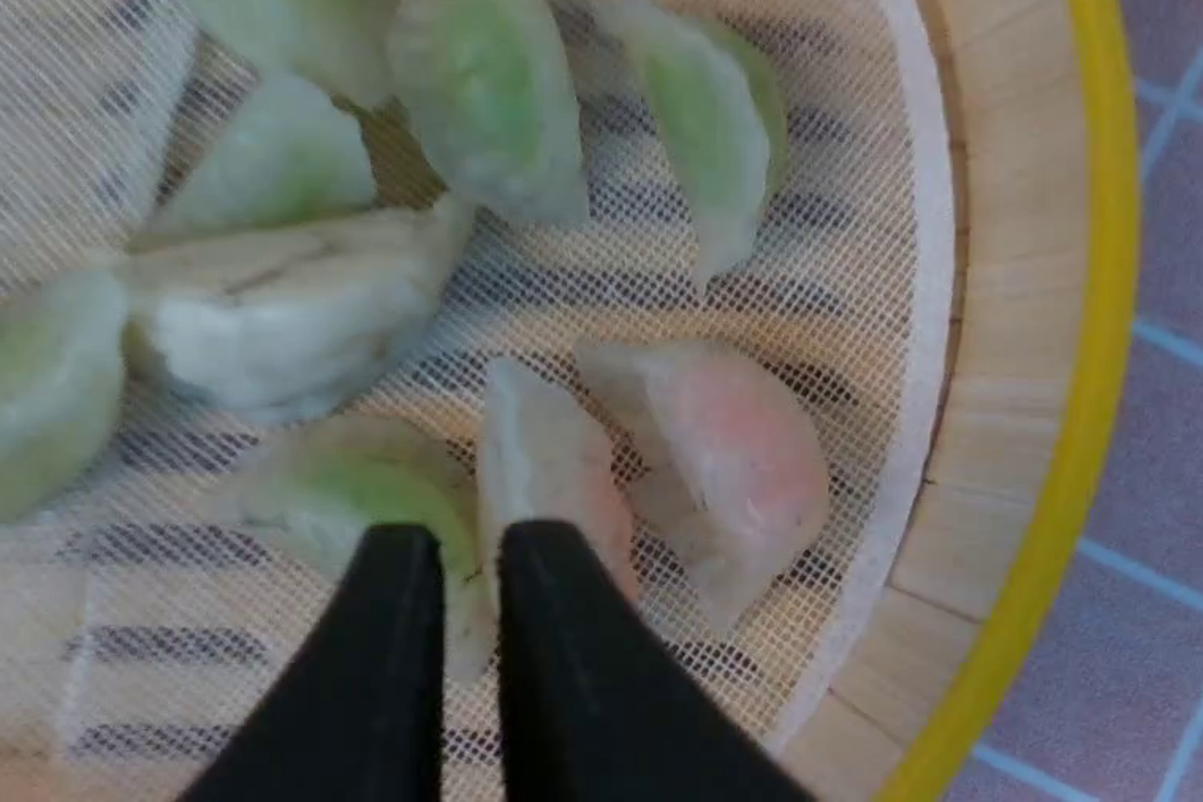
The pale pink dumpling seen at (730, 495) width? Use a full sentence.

The pale pink dumpling seen at (730, 495) is approximately 3.0cm in width.

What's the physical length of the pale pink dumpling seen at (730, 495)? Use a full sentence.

The physical length of the pale pink dumpling seen at (730, 495) comes to roughly 4.2cm.

